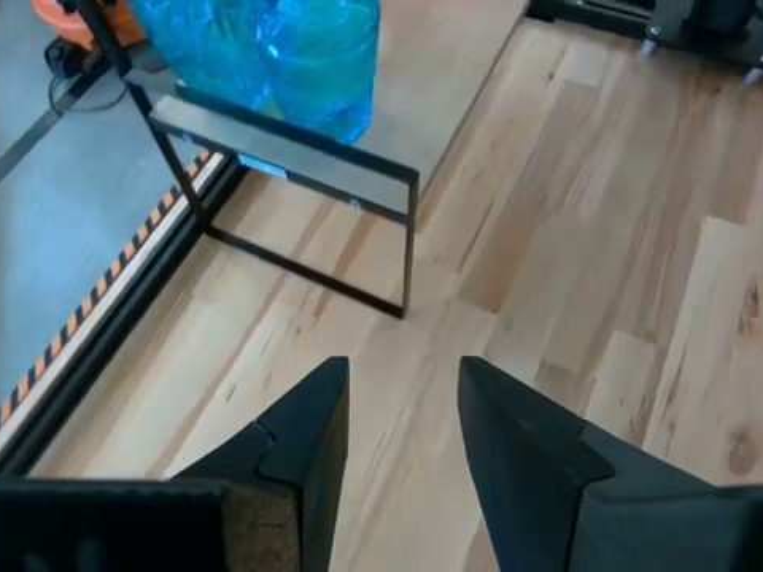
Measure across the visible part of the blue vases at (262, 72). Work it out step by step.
True size ≈ 12.5 cm
Endpoints: (174, 72), (374, 72)
Apparent size = 374 − 174 = 200 px
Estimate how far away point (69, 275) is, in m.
1.47
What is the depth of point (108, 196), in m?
1.59
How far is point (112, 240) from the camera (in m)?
1.51
